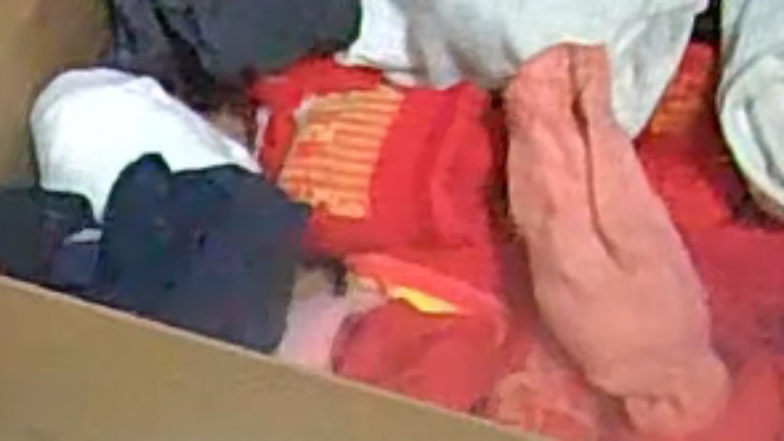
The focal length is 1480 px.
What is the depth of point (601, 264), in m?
0.501
